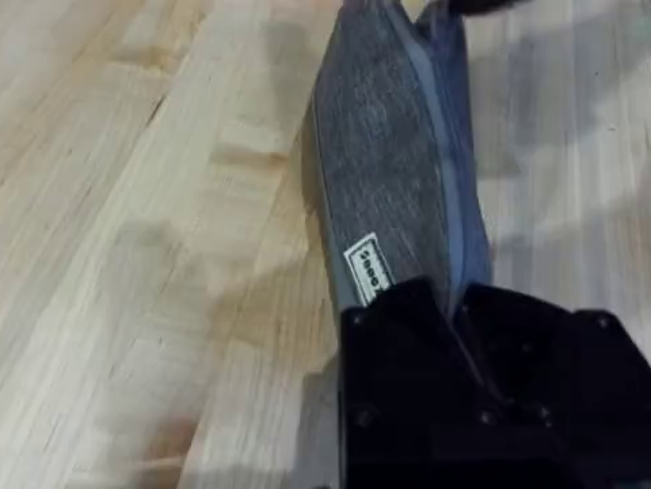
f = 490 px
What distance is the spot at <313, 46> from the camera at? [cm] 36.5 cm
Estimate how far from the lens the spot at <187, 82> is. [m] 0.333 m
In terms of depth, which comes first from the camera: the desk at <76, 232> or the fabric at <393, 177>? the fabric
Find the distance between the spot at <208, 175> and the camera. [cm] 29.8 cm
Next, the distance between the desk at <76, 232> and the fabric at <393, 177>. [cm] 17.5 cm
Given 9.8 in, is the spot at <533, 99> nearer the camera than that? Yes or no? no
